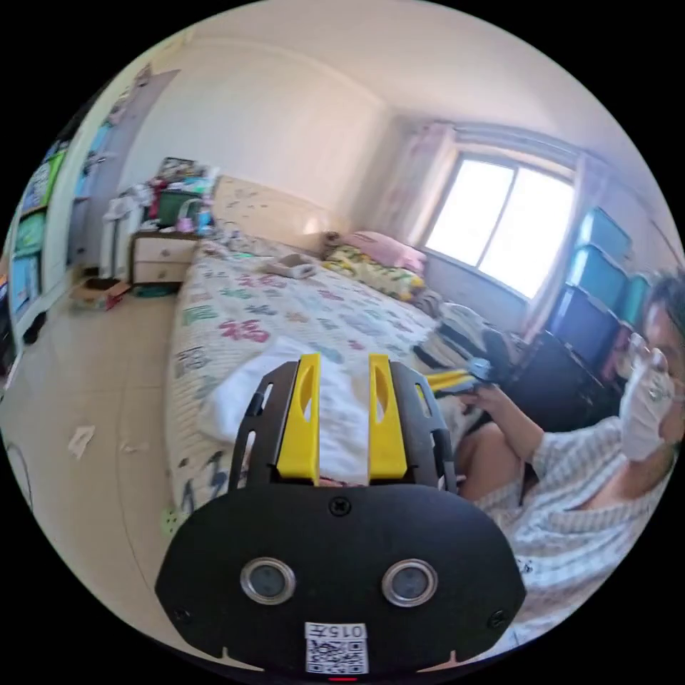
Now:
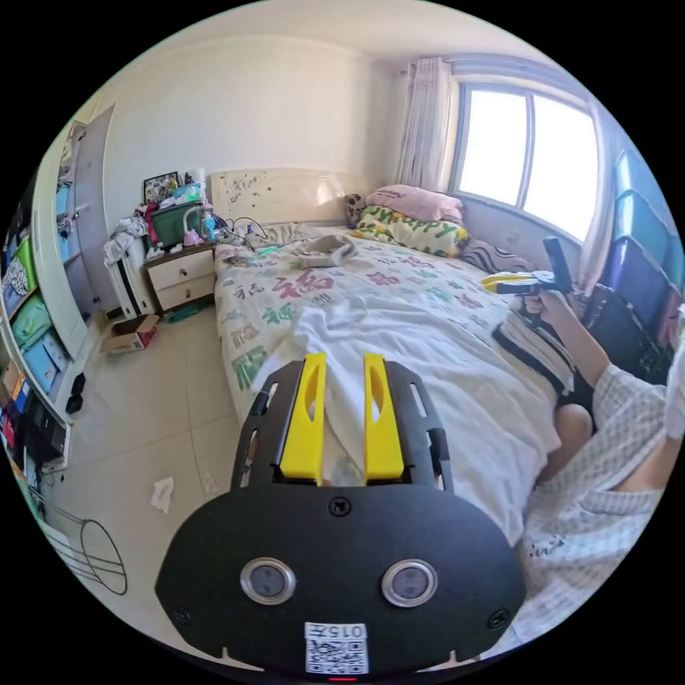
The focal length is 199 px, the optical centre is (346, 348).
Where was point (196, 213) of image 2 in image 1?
[195, 205]
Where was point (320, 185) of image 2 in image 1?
[311, 217]
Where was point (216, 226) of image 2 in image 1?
[207, 223]
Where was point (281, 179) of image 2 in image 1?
[275, 201]
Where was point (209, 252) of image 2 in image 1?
[193, 243]
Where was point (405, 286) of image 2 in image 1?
[347, 304]
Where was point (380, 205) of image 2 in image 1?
[353, 246]
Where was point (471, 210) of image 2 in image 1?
[433, 265]
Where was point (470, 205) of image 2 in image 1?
[433, 261]
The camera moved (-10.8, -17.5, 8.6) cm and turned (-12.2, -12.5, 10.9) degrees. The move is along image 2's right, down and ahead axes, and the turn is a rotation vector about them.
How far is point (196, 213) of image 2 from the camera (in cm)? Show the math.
Match in image 1: (195, 205)
Lens distortion: too large to triangulate
Estimated depth: about 116.2 cm
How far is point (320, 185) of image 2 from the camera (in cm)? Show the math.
Match in image 1: (311, 217)
Lens distortion: too large to triangulate
Estimated depth: about 185.4 cm
